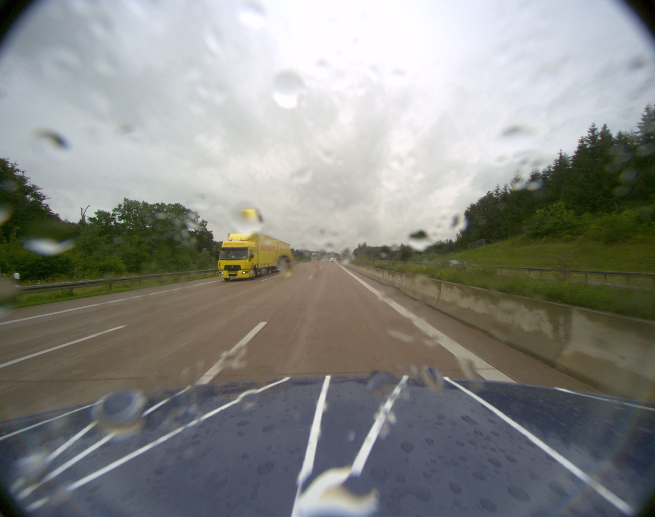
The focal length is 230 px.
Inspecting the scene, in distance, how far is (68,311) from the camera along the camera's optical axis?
8491 mm

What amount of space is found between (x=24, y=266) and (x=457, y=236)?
3405 inches

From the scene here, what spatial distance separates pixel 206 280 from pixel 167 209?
37.3 m

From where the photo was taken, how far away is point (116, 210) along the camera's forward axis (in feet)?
147

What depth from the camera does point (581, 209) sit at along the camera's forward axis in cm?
3725

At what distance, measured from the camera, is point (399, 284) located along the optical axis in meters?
10.3

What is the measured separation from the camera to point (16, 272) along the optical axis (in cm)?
1941

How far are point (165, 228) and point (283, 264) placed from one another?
29535 mm

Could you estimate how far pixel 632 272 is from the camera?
20.1 m

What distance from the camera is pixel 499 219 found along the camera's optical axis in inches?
2092

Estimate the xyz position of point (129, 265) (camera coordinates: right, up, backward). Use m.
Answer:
(-28.08, -0.63, -32.35)

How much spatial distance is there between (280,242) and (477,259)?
124 feet

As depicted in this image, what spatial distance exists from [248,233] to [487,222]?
5766 cm

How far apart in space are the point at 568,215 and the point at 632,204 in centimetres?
767

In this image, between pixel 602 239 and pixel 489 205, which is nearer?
pixel 602 239

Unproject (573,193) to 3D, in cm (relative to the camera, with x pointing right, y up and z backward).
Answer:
(4115, 1131, -3867)

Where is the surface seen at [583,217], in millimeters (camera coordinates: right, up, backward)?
(36934, 6240, -33383)

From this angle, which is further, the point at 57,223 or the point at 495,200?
the point at 495,200

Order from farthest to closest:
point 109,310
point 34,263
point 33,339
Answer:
point 34,263, point 109,310, point 33,339

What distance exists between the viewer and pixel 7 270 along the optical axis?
1942cm

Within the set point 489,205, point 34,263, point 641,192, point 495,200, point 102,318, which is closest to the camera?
point 102,318

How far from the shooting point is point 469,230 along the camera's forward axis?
58904mm

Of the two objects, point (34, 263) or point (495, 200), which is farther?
point (495, 200)
